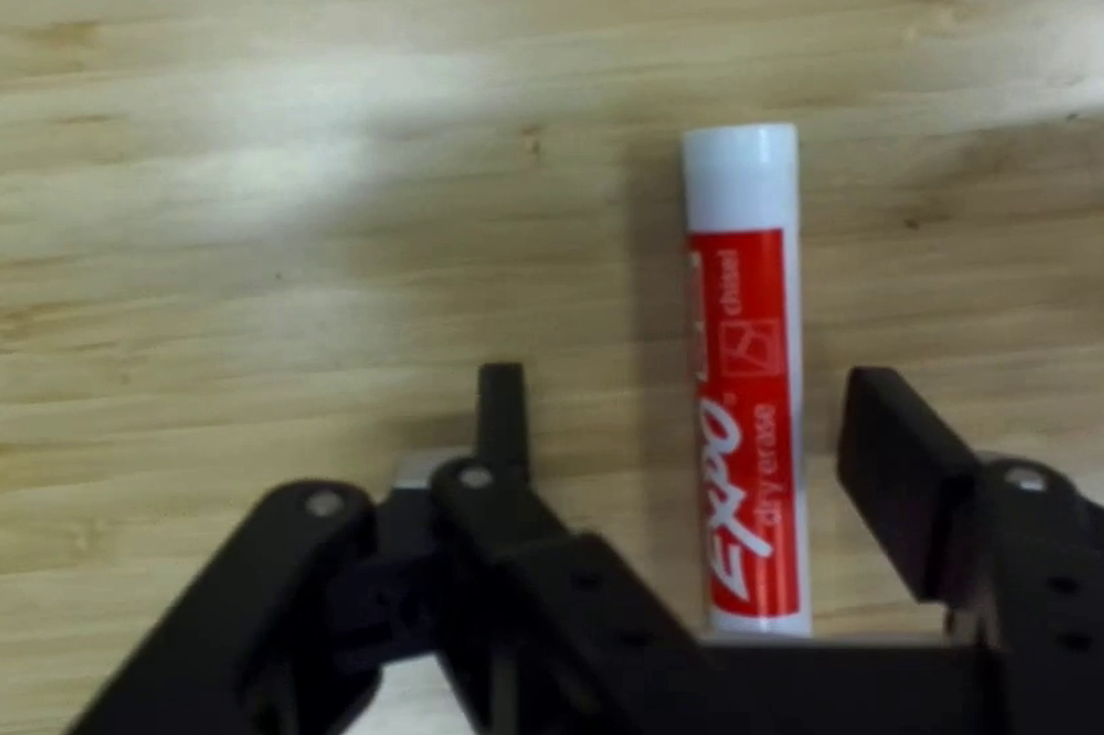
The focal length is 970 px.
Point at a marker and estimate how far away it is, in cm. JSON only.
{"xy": [749, 420], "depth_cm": 15.2}
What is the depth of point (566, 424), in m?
0.167
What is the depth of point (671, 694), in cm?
7.8
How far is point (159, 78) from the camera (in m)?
0.157
